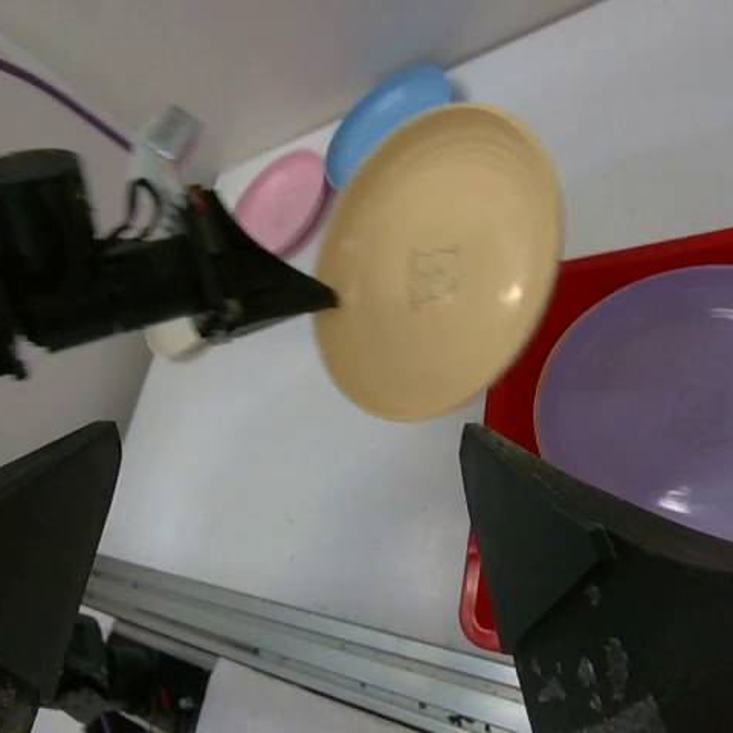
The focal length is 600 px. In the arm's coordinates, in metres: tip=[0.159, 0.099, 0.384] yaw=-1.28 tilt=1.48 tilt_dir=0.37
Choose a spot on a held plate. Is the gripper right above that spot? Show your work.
Held plate: at (434, 269)
Where the gripper would land: (678, 630)
Error right in the image ≈ -0.038 m
Error up in the image ≈ 0.195 m
Image right, in the arm's axes = (cos(yaw), sin(yaw)) = (cos(-1.28), sin(-1.28)) = (0.287, -0.958)
Image up, in the arm's axes = (-sin(yaw), cos(yaw)) = (0.958, 0.287)
Move = error right × image right + error up × image up = -0.038 × (0.287, -0.958) + 0.195 × (0.958, 0.287) = (0.176, 0.092) m
Target = tip + move = (0.159, 0.099) + (0.176, 0.092) = (0.335, 0.191) m
Length of the move = √(0.176² + 0.092²) = 0.199 m
Lined up (within 0.02 m)? 0.199 ≥ 0.02, so no
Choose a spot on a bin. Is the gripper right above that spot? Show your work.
Bin: at (663, 257)
Where the gripper would land: (678, 630)
Error right in the image ≈ 0.077 m, after correcting for the viewing angle (in raw pixels, the point is left of the landing spot)
Error up in the image ≈ 0.229 m
Image right, in the arm's axes = (cos(yaw), sin(yaw)) = (cos(-1.28), sin(-1.28)) = (0.287, -0.958)
Image up, in the arm's axes = (-sin(yaw), cos(yaw)) = (0.958, 0.287)
Move = error right × image right + error up × image up = 0.077 × (0.287, -0.958) + 0.229 × (0.958, 0.287) = (0.241, -0.008) m
Target = tip + move = (0.159, 0.099) + (0.241, -0.008) = (0.400, 0.091) m
Length of the move = √(0.241² + (-0.008)²) = 0.241 m
Lined up (within 0.02 m)? 0.241 ≥ 0.02, so no
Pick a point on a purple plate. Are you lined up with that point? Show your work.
Purple plate: at (678, 413)
Where the gripper would land: (678, 630)
Error right in the image ≈ 0.048 m
Error up in the image ≈ 0.123 m
Image right, in the arm's axes = (cos(yaw), sin(yaw)) = (cos(-1.28), sin(-1.28)) = (0.287, -0.958)
Image up, in the arm's axes = (-sin(yaw), cos(yaw)) = (0.958, 0.287)
Move = error right × image right + error up × image up = 0.048 × (0.287, -0.958) + 0.123 × (0.958, 0.287) = (0.132, -0.011) m
Target = tip + move = (0.159, 0.099) + (0.132, -0.011) = (0.291, 0.088) m
Length of the move = √(0.132² + (-0.011)²) = 0.132 m
Lined up (within 0.02 m)? 0.132 ≥ 0.02, so no
